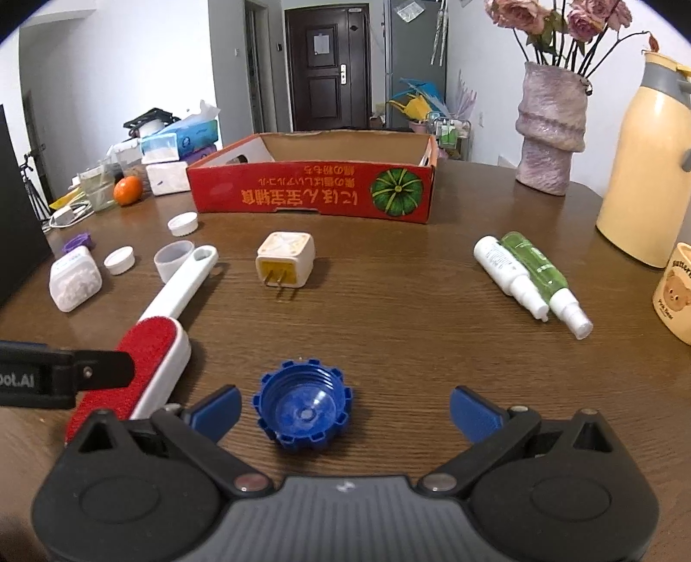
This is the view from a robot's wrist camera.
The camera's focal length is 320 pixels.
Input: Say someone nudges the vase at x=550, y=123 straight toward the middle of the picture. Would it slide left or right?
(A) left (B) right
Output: (A)
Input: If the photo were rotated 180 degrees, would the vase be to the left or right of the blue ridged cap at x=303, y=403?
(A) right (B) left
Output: (B)
